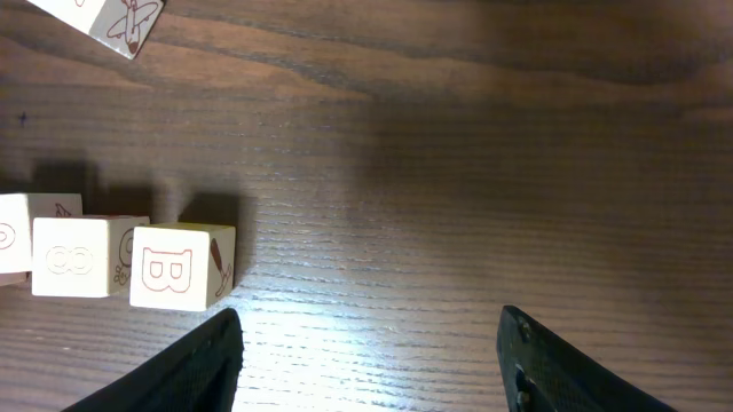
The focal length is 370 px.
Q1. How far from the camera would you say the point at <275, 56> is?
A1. ~6.6 inches

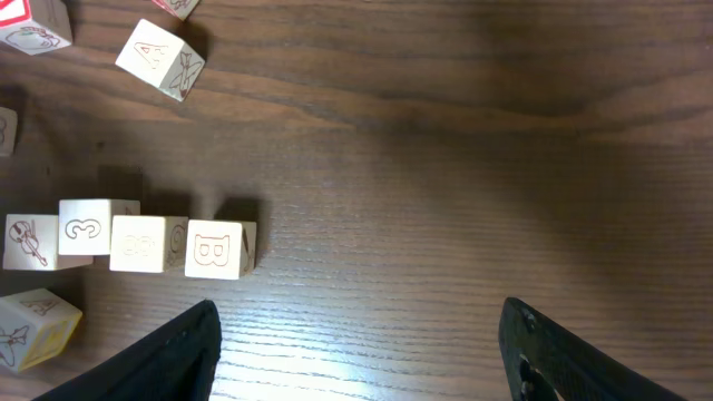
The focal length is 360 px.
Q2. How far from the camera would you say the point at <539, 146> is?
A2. ~8.6 inches

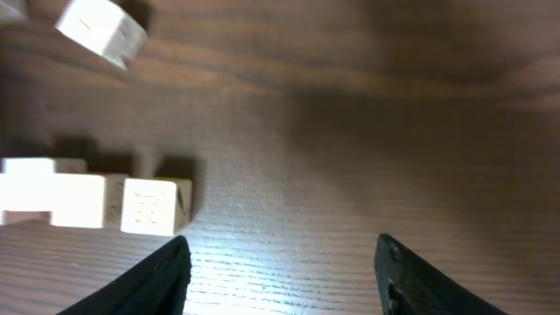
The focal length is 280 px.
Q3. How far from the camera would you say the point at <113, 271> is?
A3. ~7.4 inches

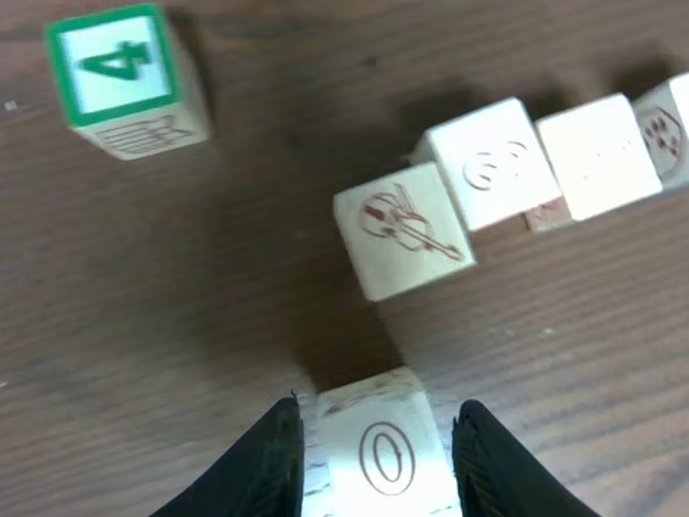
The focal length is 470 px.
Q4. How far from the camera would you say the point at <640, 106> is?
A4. ~5.6 inches

